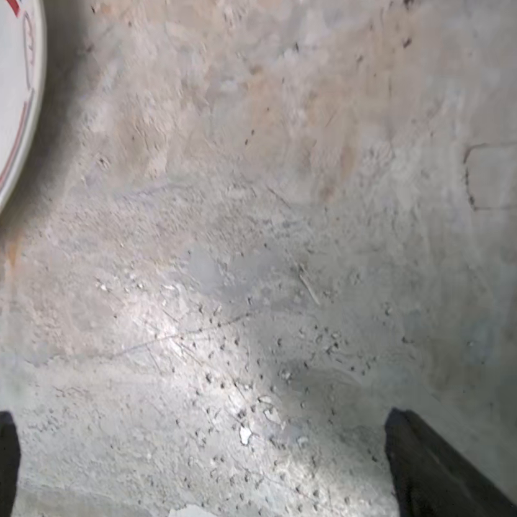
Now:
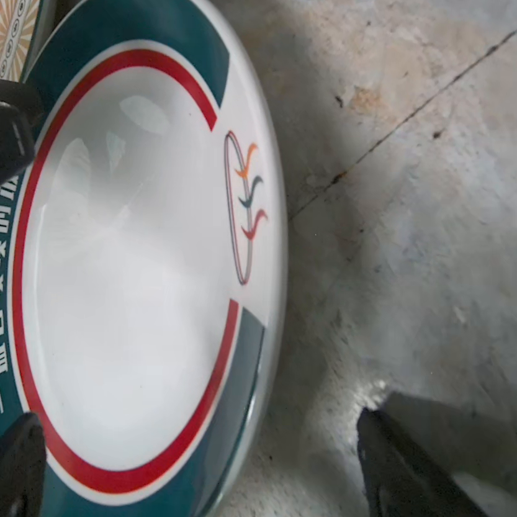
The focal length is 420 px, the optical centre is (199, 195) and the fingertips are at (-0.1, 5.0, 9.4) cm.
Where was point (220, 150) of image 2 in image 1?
[20, 24]
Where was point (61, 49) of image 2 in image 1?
out of view
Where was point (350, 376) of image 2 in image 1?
[89, 143]
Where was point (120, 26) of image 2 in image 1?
out of view
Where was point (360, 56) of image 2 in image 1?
out of view
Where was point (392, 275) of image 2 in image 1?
[108, 90]
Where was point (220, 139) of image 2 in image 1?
[21, 18]
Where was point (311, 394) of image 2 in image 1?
[71, 157]
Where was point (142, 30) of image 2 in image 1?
out of view
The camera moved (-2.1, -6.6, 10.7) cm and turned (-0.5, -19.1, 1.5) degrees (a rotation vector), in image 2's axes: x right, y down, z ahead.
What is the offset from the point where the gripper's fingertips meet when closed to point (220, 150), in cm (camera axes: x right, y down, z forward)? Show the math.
In image 1: (20, 24)
Lens distortion: small, but non-square pixels can throw off triangulation
Depth ~ 12.8 cm
Right of the camera = (x - centre x) * depth / focal length = (220 - 199) * 12.8 / 420 = 0.6 cm
Down from the camera = (y - centre y) * depth / focal length = (150 - 195) * 12.8 / 420 = -1.4 cm
From the fingertips = (right, down, depth) - fingertips = (0.6, -1.4, 12.8) - (-0.1, 5.0, 9.4) = (0.7, -6.4, 3.4) cm
Is that point where the fingertips would close? no
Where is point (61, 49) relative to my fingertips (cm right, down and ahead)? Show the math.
In image 1: out of view, so can't triangulate
Depth ~ 19.3 cm
Right of the camera ~ -6.4 cm
Down from the camera ~ -6.3 cm
From the fingertips = (right, down, depth) - fingertips = (-6.4, -6.3, 19.3) - (-0.1, 5.0, 9.4) = (-6.3, -11.3, 9.9) cm
Is that point where the fingertips would close? no
